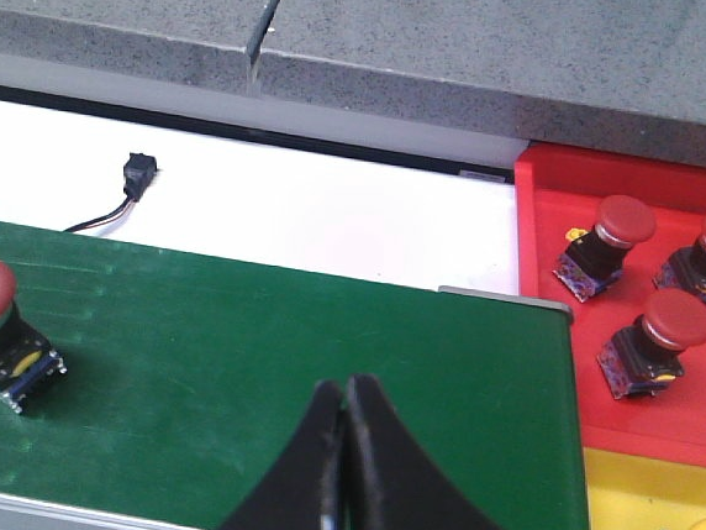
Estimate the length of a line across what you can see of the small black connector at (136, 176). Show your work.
Physical span ≈ 3.5 cm
Edges: (127, 195), (146, 156)
Span in pixels = √((146 - 127)² + (195 - 156)²) = 43 px
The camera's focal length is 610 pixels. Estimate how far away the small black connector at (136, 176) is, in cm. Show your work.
Distance = focal length · physical span / span in pixels = 610 · 3.5 / 43 = 49.7 cm
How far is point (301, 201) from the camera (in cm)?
48.6
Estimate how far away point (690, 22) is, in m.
0.52
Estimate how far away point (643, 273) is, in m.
0.46
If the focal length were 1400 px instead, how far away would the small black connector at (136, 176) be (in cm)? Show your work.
Distance = focal length · physical span / span in pixels = 1400 · 3.5 / 43 = 114.0 cm
